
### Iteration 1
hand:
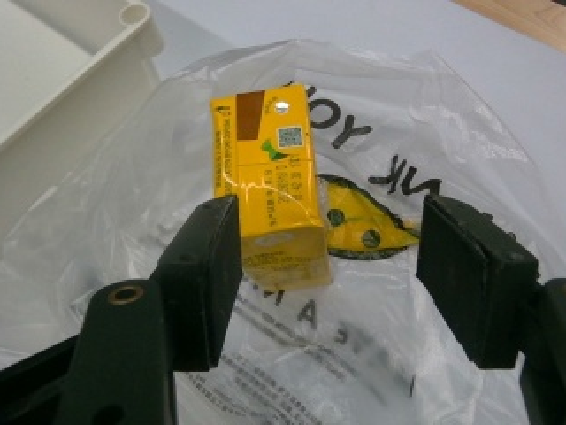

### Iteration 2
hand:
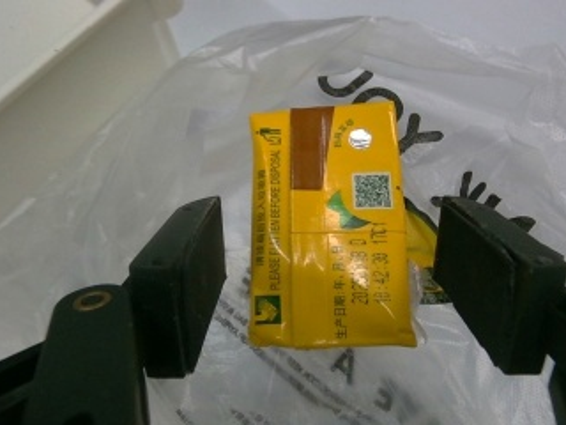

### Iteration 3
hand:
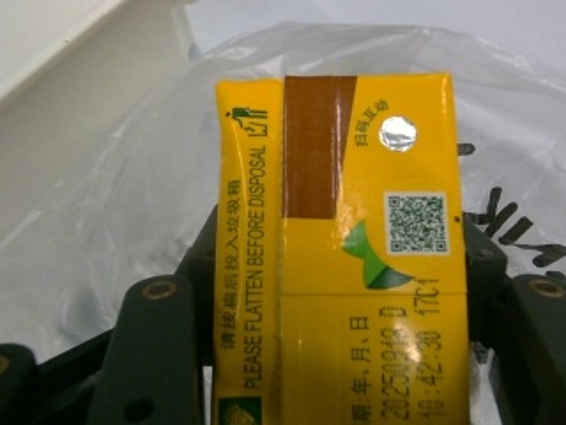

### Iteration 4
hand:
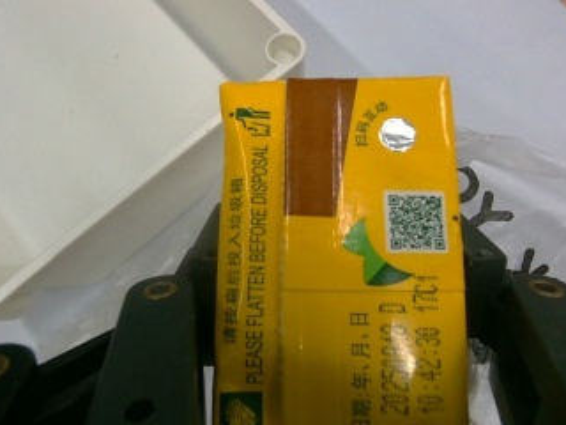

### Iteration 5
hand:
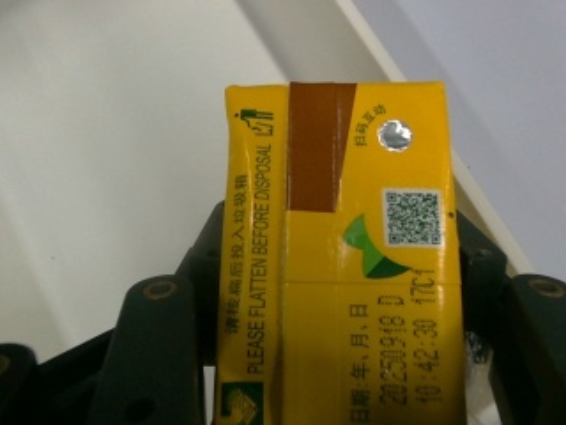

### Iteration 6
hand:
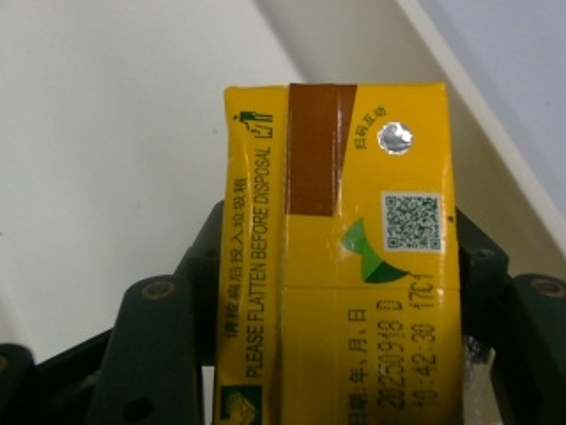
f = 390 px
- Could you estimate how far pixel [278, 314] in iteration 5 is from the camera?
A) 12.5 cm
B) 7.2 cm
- B) 7.2 cm
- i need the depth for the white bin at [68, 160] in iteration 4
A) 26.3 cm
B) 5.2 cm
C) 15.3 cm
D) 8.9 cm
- A) 26.3 cm
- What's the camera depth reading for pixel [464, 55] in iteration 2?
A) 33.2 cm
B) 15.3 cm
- B) 15.3 cm
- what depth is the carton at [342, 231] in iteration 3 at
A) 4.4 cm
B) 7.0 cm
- B) 7.0 cm
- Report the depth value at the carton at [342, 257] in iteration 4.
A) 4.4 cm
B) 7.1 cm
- B) 7.1 cm
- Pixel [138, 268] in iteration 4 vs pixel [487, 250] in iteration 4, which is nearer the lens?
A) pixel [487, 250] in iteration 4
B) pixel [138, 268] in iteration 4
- A) pixel [487, 250] in iteration 4
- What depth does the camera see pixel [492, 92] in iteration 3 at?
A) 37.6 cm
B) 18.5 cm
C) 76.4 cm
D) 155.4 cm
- B) 18.5 cm
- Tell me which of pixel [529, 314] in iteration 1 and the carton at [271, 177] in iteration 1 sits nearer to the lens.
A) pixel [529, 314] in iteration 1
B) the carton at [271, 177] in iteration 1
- A) pixel [529, 314] in iteration 1
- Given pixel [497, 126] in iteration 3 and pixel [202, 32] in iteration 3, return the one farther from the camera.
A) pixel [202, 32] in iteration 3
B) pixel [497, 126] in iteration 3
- A) pixel [202, 32] in iteration 3
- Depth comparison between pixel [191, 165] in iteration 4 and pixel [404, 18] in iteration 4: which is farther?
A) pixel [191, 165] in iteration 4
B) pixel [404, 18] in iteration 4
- B) pixel [404, 18] in iteration 4
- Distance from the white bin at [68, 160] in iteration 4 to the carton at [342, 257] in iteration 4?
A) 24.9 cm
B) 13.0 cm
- A) 24.9 cm
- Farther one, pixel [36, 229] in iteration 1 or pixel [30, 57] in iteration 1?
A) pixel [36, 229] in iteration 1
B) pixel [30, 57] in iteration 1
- B) pixel [30, 57] in iteration 1
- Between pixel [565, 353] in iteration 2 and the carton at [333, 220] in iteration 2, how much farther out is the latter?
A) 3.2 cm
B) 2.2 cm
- A) 3.2 cm
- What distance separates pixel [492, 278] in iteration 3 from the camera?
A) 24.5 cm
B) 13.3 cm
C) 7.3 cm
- C) 7.3 cm
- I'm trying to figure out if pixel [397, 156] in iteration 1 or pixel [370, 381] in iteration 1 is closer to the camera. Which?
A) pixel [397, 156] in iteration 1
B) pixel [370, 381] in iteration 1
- B) pixel [370, 381] in iteration 1
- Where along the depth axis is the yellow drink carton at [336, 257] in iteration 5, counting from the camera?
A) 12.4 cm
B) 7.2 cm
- B) 7.2 cm
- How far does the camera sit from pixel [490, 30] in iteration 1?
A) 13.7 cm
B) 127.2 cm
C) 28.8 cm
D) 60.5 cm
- C) 28.8 cm
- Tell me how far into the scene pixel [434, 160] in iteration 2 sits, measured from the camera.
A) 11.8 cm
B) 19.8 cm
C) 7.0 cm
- B) 19.8 cm
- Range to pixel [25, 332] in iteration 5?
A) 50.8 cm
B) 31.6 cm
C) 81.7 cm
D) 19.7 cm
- D) 19.7 cm
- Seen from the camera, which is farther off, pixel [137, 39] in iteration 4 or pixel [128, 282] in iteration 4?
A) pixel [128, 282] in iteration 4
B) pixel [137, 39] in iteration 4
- B) pixel [137, 39] in iteration 4
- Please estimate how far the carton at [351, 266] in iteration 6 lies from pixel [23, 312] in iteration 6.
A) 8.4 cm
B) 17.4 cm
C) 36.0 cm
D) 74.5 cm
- B) 17.4 cm
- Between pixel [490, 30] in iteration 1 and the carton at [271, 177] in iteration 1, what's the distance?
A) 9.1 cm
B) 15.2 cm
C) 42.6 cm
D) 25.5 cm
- D) 25.5 cm
